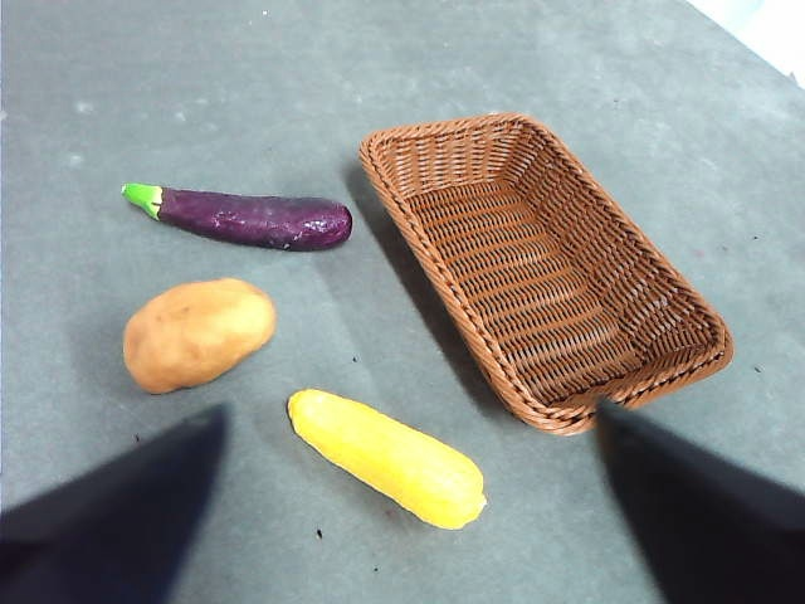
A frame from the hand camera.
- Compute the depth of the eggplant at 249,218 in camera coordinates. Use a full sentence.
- From where the picture was taken, the eggplant at 249,218 is about 44.1 centimetres away.
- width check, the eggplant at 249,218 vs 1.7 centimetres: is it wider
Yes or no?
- Yes
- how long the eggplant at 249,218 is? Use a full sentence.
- End to end, the eggplant at 249,218 spans about 15.6 centimetres.
